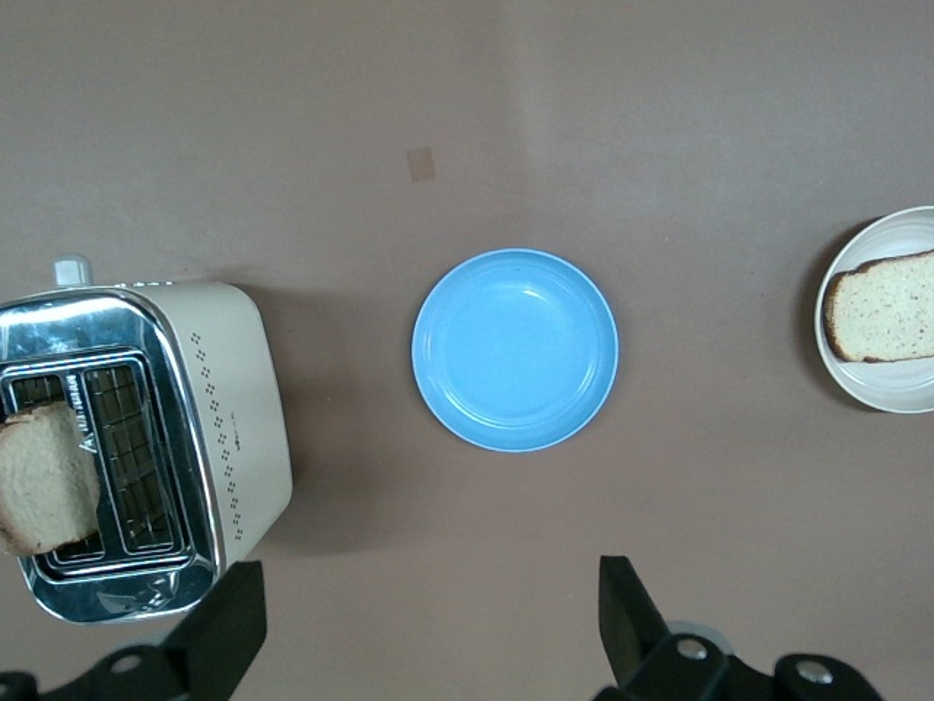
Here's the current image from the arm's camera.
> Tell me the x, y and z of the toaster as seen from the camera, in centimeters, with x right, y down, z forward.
(-21.5, 0.6, 39.0)
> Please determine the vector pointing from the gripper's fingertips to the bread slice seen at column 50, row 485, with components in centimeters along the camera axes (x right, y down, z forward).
(-28.3, 2.8, 22.6)
